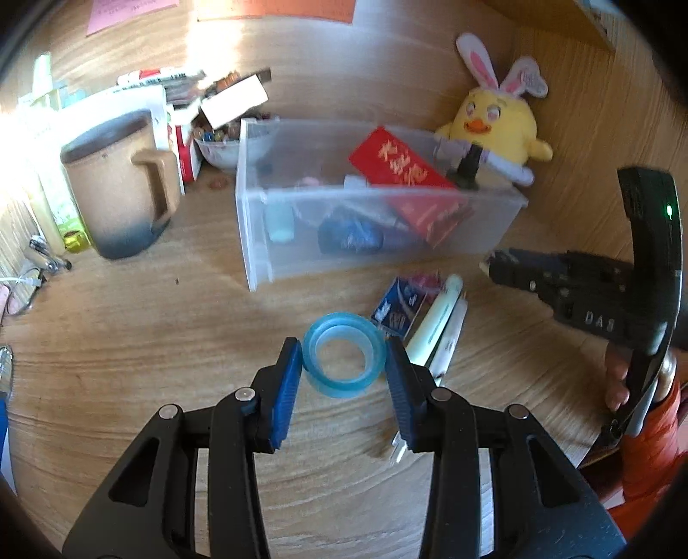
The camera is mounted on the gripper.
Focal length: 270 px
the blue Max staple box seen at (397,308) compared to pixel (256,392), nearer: pixel (256,392)
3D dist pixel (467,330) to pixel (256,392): 166mm
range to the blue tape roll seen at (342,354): 161mm
